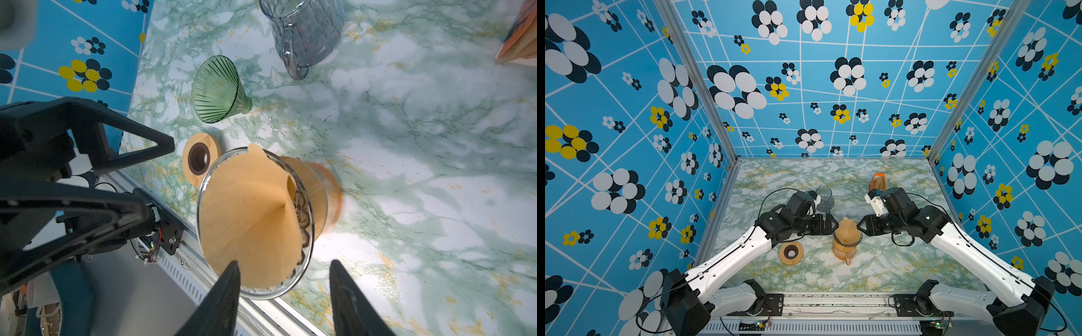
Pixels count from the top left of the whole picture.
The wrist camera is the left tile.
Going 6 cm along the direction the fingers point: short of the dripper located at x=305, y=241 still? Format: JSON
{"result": false}
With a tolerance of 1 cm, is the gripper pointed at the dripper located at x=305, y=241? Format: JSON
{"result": false}
